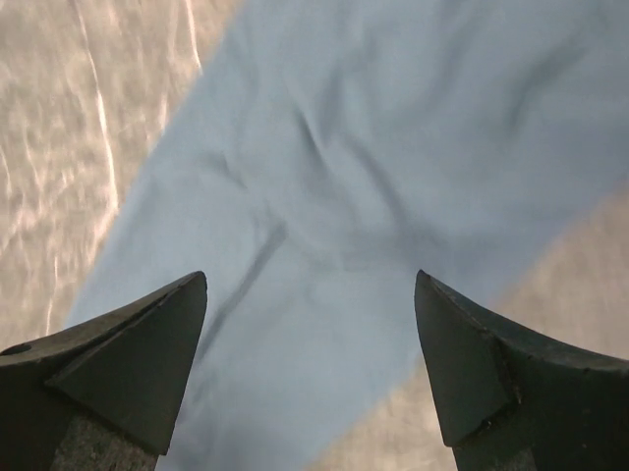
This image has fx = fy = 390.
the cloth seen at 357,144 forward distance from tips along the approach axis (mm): 138
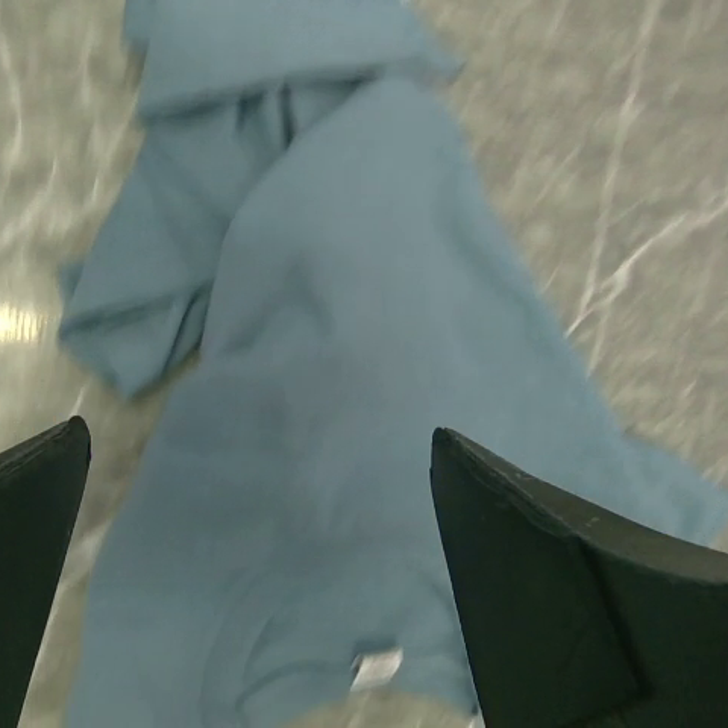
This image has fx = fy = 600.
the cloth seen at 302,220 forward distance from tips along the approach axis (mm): 142
